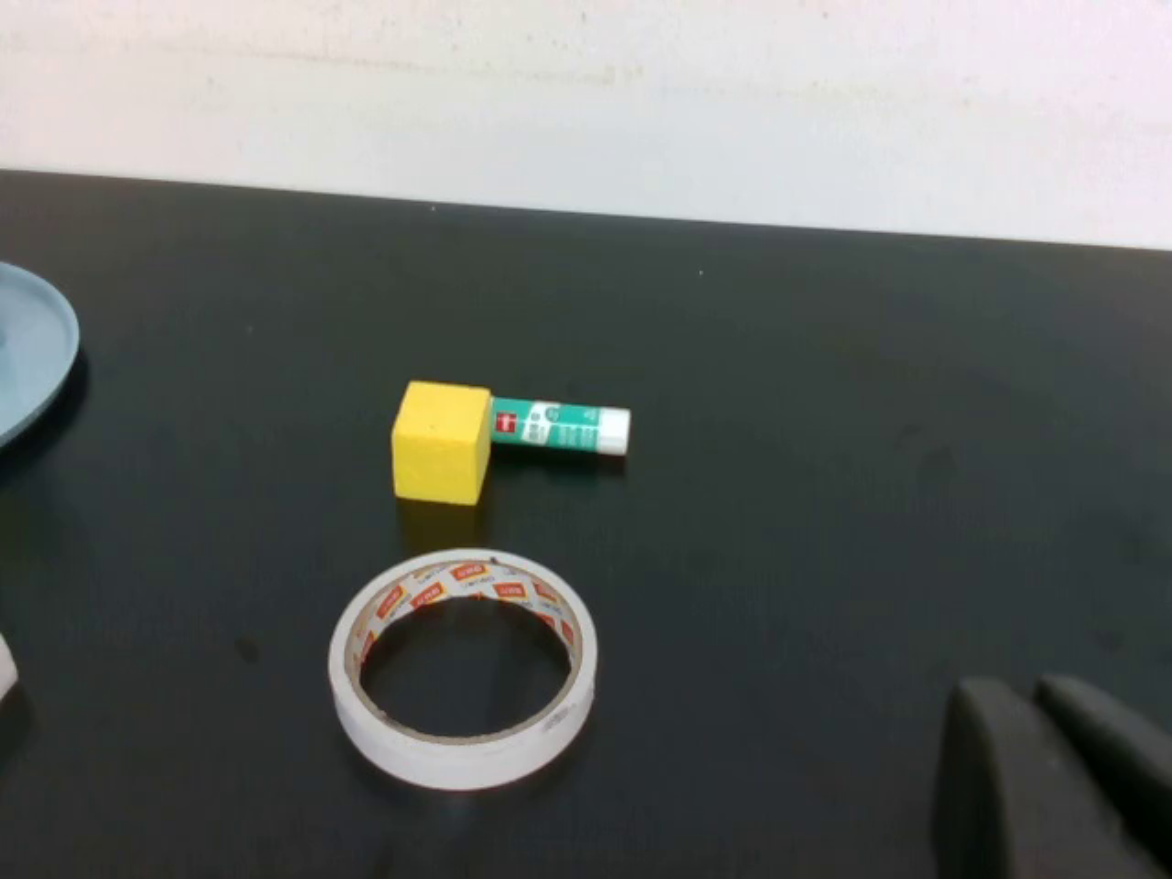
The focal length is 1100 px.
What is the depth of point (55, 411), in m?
0.526
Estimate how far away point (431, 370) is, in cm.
56.7
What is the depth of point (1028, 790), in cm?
8.9
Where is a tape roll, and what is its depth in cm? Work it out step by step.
Position in the image: (499, 759)
Opposite edges: (328, 670), (594, 670)
Size in the image = 594 - 328 = 266 px
Actual size ≈ 9.5 cm
Distance = focal length × actual size / size in the image = 1100 × 9.5 / 266 = 39.3 cm
